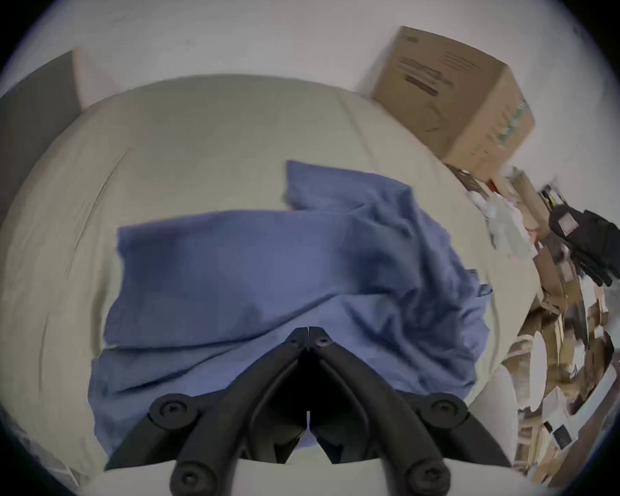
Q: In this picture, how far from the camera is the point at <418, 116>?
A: 63.0 cm.
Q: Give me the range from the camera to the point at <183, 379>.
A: 12.0 cm.
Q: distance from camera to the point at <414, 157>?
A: 48.9 cm.
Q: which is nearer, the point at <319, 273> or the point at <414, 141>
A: The point at <319, 273>.
